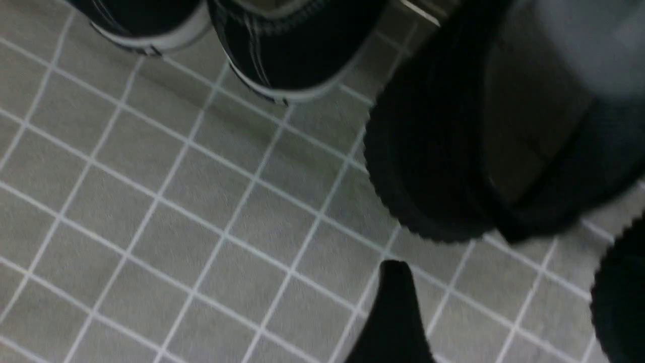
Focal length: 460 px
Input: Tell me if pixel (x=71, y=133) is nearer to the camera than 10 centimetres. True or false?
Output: false
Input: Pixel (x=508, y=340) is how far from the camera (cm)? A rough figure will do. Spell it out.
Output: twenty-nine centimetres
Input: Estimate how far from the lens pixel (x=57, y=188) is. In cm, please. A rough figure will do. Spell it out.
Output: thirty centimetres
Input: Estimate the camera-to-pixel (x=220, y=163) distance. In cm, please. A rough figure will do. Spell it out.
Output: thirty centimetres
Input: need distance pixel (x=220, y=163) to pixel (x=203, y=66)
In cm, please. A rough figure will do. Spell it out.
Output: seven centimetres
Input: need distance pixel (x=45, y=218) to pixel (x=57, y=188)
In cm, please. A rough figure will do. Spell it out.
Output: two centimetres
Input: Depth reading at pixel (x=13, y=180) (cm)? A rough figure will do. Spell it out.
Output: thirty-one centimetres
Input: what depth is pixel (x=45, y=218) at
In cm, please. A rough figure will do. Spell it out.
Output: thirty centimetres
